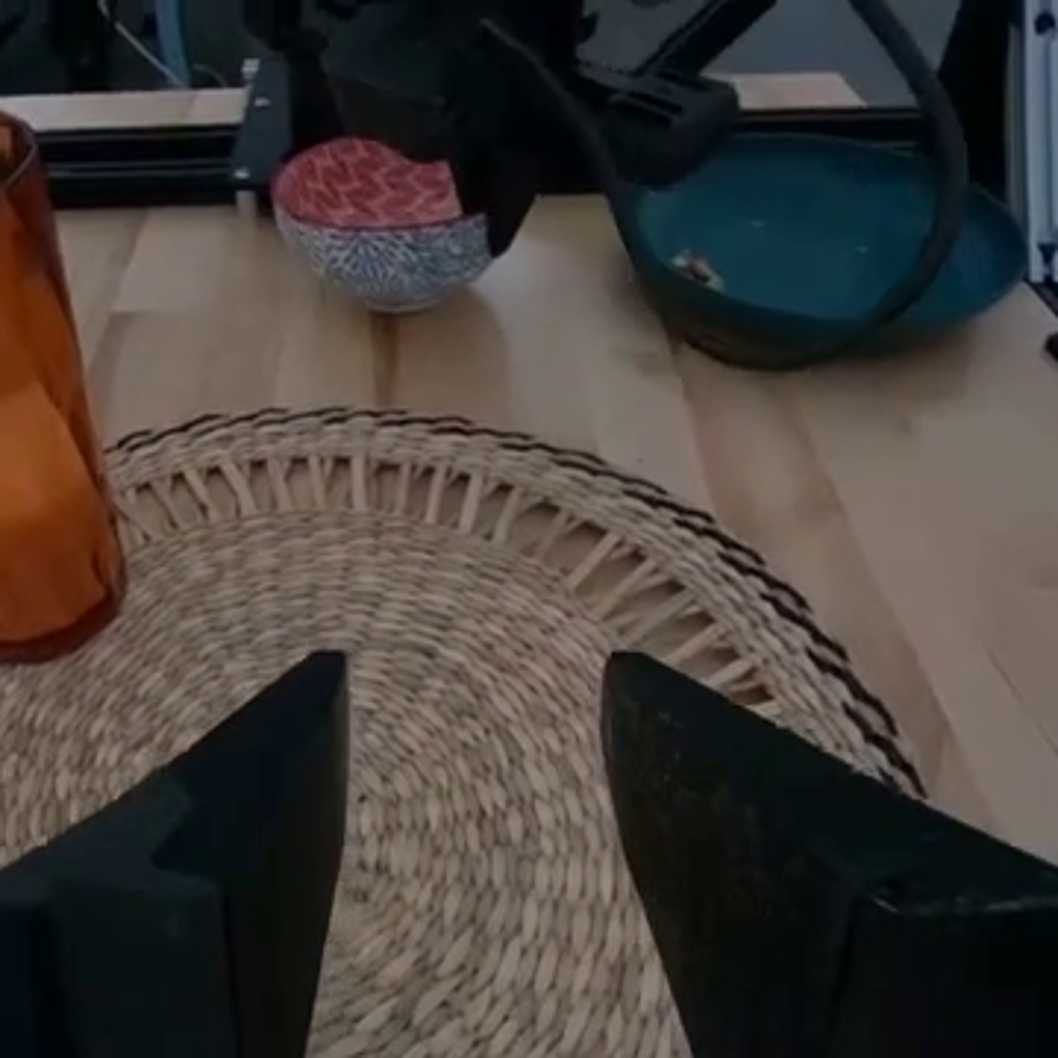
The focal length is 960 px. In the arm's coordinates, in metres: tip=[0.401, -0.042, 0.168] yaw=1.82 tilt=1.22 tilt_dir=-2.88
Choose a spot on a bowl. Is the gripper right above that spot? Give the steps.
Bowl: at (377, 230)
Spot straight below the gripper: below the image
Gap right in the image ≈ -0.026 m
Gap up in the image ≈ 0.346 m
Image right, in the arm's axes = (cos(yaw), sin(yaw)) = (cos(1.82), sin(1.82)) = (-0.247, 0.969)
Image up, in the arm's axes = (-sin(yaw), cos(yaw)) = (-0.969, -0.247)
Move = gap right × image right + gap up × image up = -0.026 × (-0.247, 0.969) + 0.346 × (-0.969, -0.247) = (-0.329, -0.111) m
Goal = tip + move = (0.401, -0.042) + (-0.329, -0.111) = (0.072, -0.153) m
Length of the move = √((-0.329)² + (-0.111)²) = 0.347 m
Lined up (within 0.02 m)? 0.347 ≥ 0.02, so no
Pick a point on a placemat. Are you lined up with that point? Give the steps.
Placemat: at (430, 545)
Spot straight below the gripper: below the image
Gap right in the image ≈ -0.006 m
Gap up in the image ≈ 0.204 m
Image right, in the arm's axes = (cos(yaw), sin(yaw)) = (cos(1.82), sin(1.82)) = (-0.247, 0.969)
Image up, in the arm's axes = (-sin(yaw), cos(yaw)) = (-0.969, -0.247)
Move = gap right × image right + gap up × image up = -0.006 × (-0.247, 0.969) + 0.204 × (-0.969, -0.247) = (-0.196, -0.056) m
Goal = tip + move = (0.401, -0.042) + (-0.196, -0.056) = (0.205, -0.098) m
Length of the move = √((-0.196)² + (-0.056)²) = 0.204 m
Lined up (within 0.02 m)? 0.204 ≥ 0.02, so no
